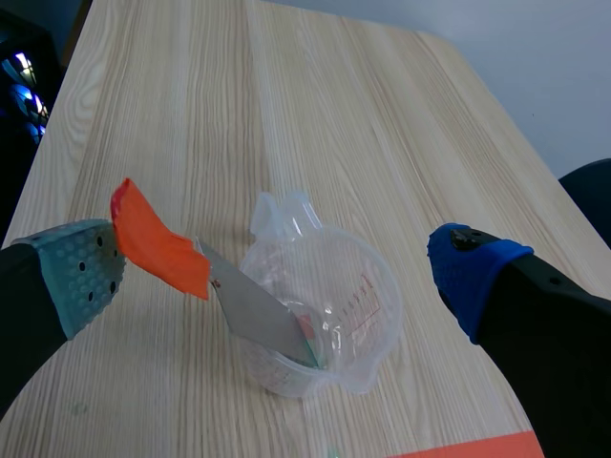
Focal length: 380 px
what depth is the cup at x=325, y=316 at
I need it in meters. Estimated at 0.285 m.
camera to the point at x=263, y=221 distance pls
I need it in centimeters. Estimated at 31.4 cm.
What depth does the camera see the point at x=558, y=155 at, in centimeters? 71.9 cm from the camera.
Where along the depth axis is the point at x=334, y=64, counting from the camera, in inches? 21.0 in from the camera.
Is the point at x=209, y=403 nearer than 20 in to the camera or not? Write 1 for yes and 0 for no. 1
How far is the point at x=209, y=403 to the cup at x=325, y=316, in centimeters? Somewhere around 10.0 cm.
